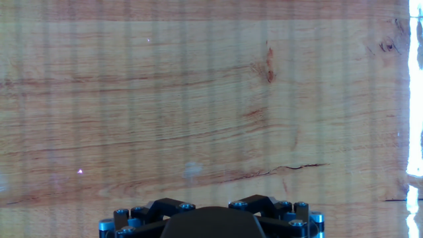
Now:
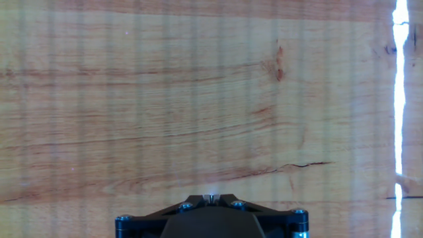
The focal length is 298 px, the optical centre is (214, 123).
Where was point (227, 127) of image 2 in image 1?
[218, 130]
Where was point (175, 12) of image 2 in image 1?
[164, 18]
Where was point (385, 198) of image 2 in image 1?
[384, 200]
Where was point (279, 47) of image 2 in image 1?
[269, 48]
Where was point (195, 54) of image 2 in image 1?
[185, 58]
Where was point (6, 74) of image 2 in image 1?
[6, 84]
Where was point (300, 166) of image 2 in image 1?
[293, 168]
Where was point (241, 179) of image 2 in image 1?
[233, 182]
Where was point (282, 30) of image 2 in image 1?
[272, 31]
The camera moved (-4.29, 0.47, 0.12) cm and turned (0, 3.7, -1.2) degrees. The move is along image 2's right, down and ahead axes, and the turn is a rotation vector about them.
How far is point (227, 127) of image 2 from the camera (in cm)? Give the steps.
In image 1: (218, 130)
Lens distortion: small
With the camera's turn undone = (218, 130) rotated by (0, -3.7, 1.2) degrees = (199, 130)
Parallax in x = 199 - 227 = -28 px
Pixels from centre = 199 - 214 = -15 px
Depth = (focal length * move right - pixels from centre * move ahead) / parallax = (298 * (-4.29) - (-15) * 0.12) / (-28) = (-1278.42 - (-1.8)) / (-28) = -1276.62 / (-28) = 45.6 cm
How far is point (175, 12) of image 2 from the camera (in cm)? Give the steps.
In image 1: (164, 18)
Lens distortion: small
With the camera's turn undone = (164, 18) rotated by (0, -3.7, 1.2) degrees = (146, 15)
Parallax in x = 146 - 175 = -29 px
Pixels from centre = 146 - 214 = -68 px
Depth = (focal length * move right - pixels from centre * move ahead) / parallax = (298 * (-4.29) - (-68) * 0.12) / (-29) = (-1278.42 - (-8.16)) / (-29) = -1270.26 / (-29) = 43.8 cm
